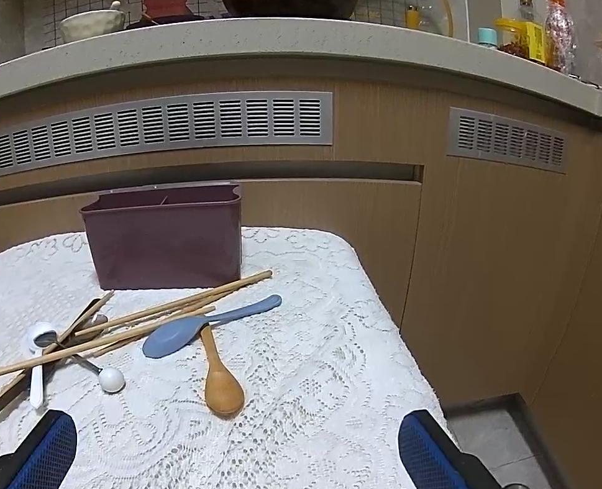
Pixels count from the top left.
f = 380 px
What distance is the spot at (327,353) from the camera at in metres? Round it. Answer in JSON.

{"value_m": 0.34}

How far is the spot at (242,457) to the spot at (411,247) in metres? Round it. Answer in JSON.

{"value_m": 0.49}

Check whether the distance from the camera to the spot at (538,227) exceeds 2 meters. Answer in JSON.

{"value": false}

How far from the camera would you say the spot at (338,279) is in metres? Round it. Answer in JSON.

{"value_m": 0.47}

Which is more close to camera, the spot at (181,6) or the spot at (411,247)? Answer in JSON.

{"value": "spot at (411,247)"}

The spot at (383,17) — depth in metres? Round it. Answer in JSON.

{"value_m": 0.98}

Estimate the distance between the camera and the spot at (242,457). Use metres. Round it. Answer in JSON.

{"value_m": 0.22}

Based on this photo, what's the distance between the spot at (181,6) and the spot at (383,17) in metres? Round it. Answer in JSON.

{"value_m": 0.58}

